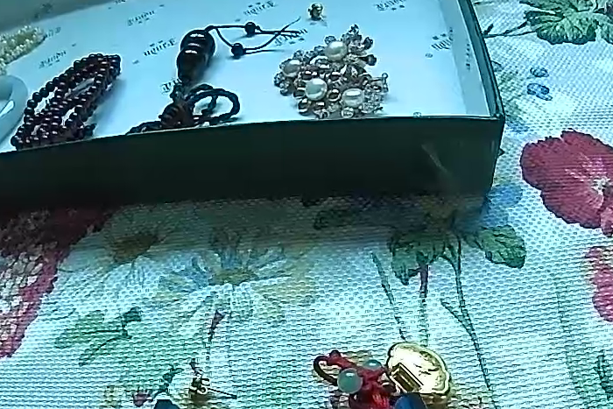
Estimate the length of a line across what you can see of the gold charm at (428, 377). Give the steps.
Real span ~ 2.0 cm
Endpoints: (387, 354), (451, 391)
Apparent span = sqrt((451 - 387)**2 + (391 - 354)**2) = 74 px
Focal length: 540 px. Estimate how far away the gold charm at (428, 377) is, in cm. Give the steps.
Distance from the camera = focal length * real span / apparent span = 540 * 2.0 / 74 = 14.6 cm
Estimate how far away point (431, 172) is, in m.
0.17
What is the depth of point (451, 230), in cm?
17.3
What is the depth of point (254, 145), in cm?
17.0
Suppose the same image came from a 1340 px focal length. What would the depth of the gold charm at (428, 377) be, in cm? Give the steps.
Distance from the camera = focal length * real span / apparent span = 1340 * 2.0 / 74 = 36.2 cm
